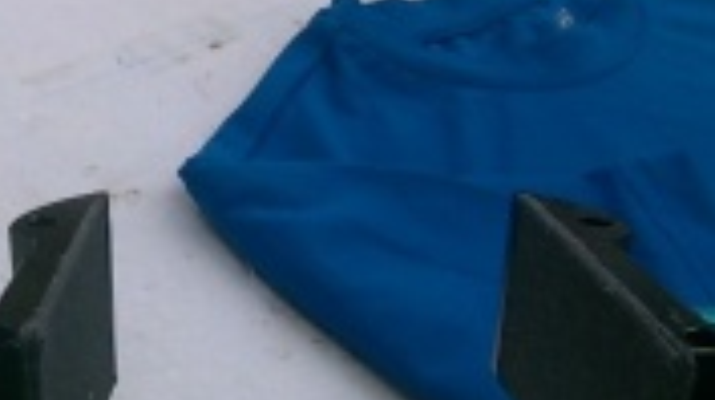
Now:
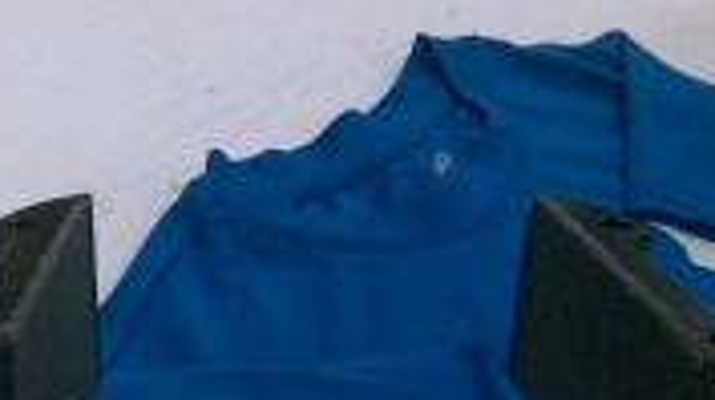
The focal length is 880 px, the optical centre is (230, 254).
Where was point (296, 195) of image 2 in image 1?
[421, 37]
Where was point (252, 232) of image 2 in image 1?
[379, 61]
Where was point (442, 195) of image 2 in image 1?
[565, 47]
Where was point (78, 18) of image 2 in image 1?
out of view
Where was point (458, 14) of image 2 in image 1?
out of view
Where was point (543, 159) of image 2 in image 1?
[665, 25]
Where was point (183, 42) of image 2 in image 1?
out of view
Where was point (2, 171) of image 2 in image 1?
out of view
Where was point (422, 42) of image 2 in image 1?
out of view
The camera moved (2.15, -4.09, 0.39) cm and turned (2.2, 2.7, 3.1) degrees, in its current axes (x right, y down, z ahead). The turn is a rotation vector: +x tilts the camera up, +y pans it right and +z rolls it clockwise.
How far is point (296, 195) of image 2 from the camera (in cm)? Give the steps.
Same point in image 1: (421, 37)
Lens distortion: small
Without the rotation = (421, 37) rotated by (-2.2, -2.7, -3.1) degrees = (366, 66)
Parallax in y = 66 - 195 = -129 px
Pixels from centre = 66 - 254 = -188 px
Depth = (focal length × move down - pixels from centre × move ahead) / parallax = (880 × (-4.09) - (-188) × 0.39) / (-129) = (-3599.2 - (-73.32)) / (-129) = -3525.88 / (-129) = 27.3 cm
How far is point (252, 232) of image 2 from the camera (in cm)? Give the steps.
Same point in image 1: (379, 61)
Lens distortion: small
Without the rotation = (379, 61) rotated by (-2.2, -2.7, -3.1) degrees = (326, 91)
Parallax in y = 91 - 232 = -141 px
Pixels from centre = 91 - 254 = -163 px
Depth = (focal length × move down - pixels from centre × move ahead) / parallax = (880 × (-4.09) - (-163) × 0.39) / (-141) = (-3599.2 - (-63.57)) / (-141) = -3535.63 / (-141) = 25.1 cm
